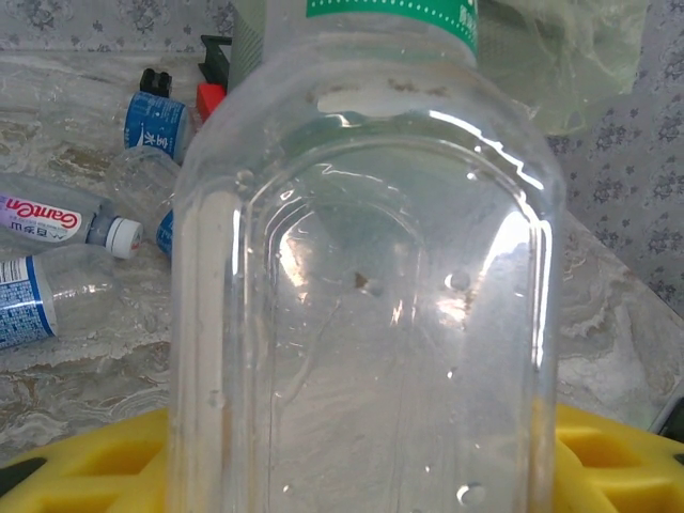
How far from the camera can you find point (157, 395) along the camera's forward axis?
0.302m

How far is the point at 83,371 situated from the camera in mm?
295

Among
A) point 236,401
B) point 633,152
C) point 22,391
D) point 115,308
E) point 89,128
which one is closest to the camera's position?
point 236,401

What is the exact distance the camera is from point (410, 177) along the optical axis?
0.179 ft

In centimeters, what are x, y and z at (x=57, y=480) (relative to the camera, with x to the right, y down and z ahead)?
(-4.0, 3.1, 5.8)

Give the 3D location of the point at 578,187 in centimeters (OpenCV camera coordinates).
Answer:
(40.6, -12.2, 73.0)

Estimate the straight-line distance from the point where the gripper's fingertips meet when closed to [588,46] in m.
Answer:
0.204

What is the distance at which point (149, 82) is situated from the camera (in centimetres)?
48.8

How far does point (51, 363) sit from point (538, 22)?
1.180ft

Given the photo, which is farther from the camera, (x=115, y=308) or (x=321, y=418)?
(x=115, y=308)

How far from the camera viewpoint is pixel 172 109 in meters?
0.405

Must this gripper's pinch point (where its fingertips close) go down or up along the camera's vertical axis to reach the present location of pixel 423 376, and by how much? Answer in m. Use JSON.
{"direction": "up", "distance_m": 0.020}

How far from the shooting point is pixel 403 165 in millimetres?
55

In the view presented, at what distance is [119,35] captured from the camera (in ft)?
1.809

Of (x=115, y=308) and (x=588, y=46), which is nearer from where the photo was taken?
(x=588, y=46)

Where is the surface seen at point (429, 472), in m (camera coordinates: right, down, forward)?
(0.010, 0.027, 0.052)

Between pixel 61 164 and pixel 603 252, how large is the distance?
70.9 centimetres

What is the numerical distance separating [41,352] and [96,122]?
0.225 metres

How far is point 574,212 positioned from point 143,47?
74.2 cm

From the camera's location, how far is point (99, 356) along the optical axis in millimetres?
305

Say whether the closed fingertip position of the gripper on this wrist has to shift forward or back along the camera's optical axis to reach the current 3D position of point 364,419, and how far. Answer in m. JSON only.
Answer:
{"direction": "back", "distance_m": 0.041}

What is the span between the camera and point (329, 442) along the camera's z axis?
5.2cm

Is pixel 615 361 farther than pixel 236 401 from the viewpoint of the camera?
Yes

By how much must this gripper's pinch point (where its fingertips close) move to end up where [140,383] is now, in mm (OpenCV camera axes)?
(-152, 57, 210)

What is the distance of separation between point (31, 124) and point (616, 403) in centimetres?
67.5

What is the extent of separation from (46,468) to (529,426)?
6.9 centimetres

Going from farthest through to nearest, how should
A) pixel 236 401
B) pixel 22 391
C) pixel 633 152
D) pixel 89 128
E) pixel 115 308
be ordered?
1. pixel 633 152
2. pixel 89 128
3. pixel 115 308
4. pixel 22 391
5. pixel 236 401
